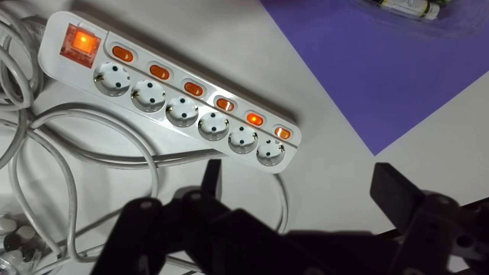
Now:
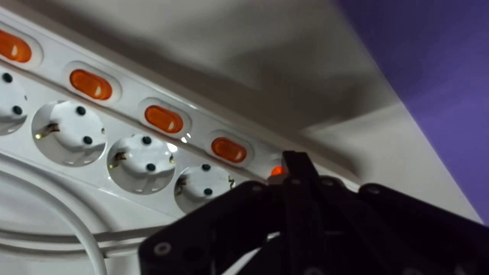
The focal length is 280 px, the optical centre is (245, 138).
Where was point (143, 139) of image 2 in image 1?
[181, 99]
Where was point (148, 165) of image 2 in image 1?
[182, 114]
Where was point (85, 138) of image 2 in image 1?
[151, 99]
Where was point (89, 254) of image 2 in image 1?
[149, 164]
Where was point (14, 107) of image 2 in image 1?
[116, 83]
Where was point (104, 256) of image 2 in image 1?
[156, 166]
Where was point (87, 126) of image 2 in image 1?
[153, 93]
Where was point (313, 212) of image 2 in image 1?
on the gripper
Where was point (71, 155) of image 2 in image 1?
[144, 108]
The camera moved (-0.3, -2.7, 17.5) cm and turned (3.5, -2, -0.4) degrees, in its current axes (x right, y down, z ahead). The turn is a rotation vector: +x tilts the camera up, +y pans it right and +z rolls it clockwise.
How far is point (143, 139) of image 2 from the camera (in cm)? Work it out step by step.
Same point in image 1: (181, 99)
Lens distortion: small
Without the rotation = (181, 99) rotated by (-3.5, 2, 0.4) degrees = (192, 116)
Parallax in x = 192 - 143 = 49 px
Pixels from centre = 192 - 245 = -53 px
Depth = (focal length × move right - pixels from centre × move ahead) / parallax = (280 × (-0.3) - (-53) × 17.5) / 49 = (-84 - (-927.5)) / 49 = 843.5 / 49 = 17.2 cm
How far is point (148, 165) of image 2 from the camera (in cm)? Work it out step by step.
Same point in image 1: (182, 114)
Lens distortion: small
Without the rotation = (182, 114) rotated by (-3.5, 2, 0.4) degrees = (192, 131)
Parallax in x = 192 - 148 = 44 px
Pixels from centre = 192 - 245 = -53 px
Depth = (focal length × move right - pixels from centre × move ahead) / parallax = (280 × (-0.3) - (-53) × 17.5) / 44 = (-84 - (-927.5)) / 44 = 843.5 / 44 = 19.2 cm
